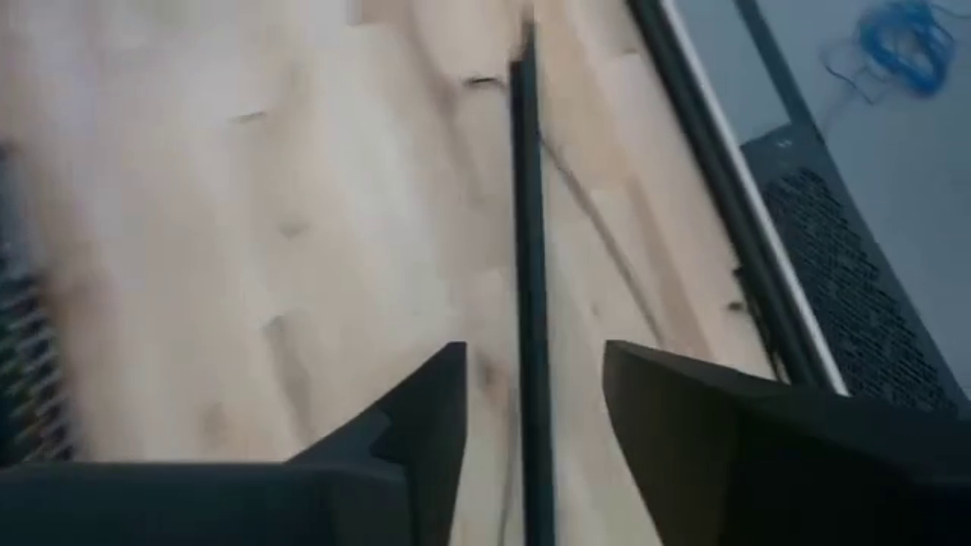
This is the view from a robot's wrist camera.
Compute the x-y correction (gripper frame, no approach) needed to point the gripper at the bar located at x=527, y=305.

The gripper should go 1.9 cm right and 9.4 cm down.

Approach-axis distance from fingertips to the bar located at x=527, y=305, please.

Around 24.1 cm forward.

